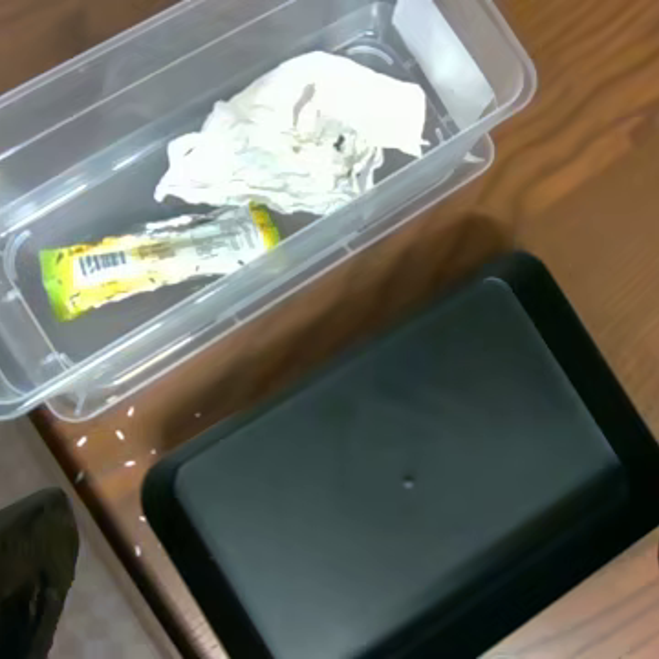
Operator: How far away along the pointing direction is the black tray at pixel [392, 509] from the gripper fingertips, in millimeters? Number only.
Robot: 218
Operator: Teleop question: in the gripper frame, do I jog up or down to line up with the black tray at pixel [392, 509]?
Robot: down
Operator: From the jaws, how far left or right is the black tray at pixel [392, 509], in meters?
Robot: right: 0.018
